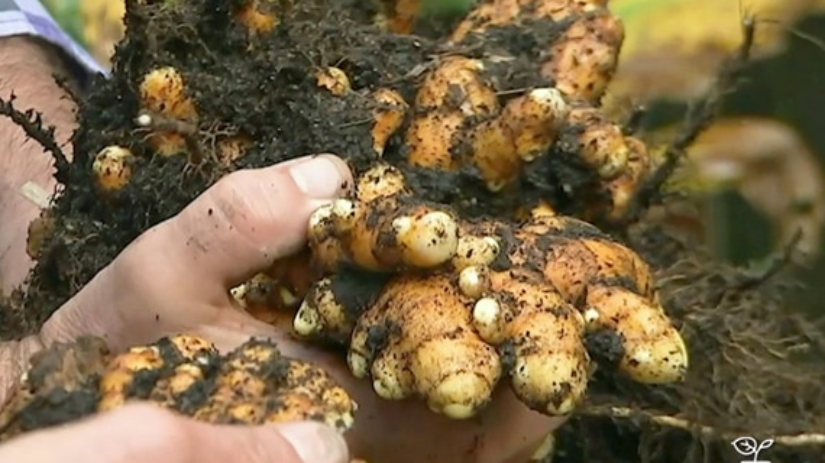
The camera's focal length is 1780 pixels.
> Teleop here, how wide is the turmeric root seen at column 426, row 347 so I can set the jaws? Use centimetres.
3.1 cm
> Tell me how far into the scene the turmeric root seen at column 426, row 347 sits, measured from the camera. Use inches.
16.8 in
